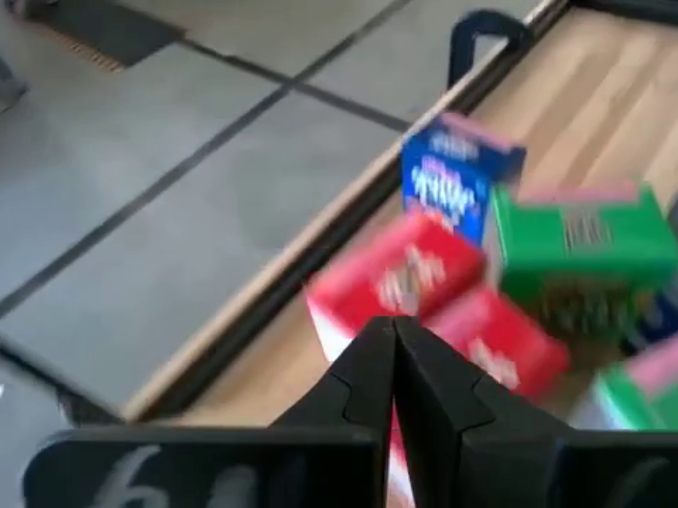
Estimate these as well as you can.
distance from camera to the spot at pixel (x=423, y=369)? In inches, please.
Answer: 3.0 inches.
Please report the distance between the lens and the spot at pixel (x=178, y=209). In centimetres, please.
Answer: 179.0 centimetres.
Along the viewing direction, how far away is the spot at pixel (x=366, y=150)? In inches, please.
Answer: 73.0 inches.
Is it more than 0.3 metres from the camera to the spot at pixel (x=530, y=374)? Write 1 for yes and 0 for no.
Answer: 0
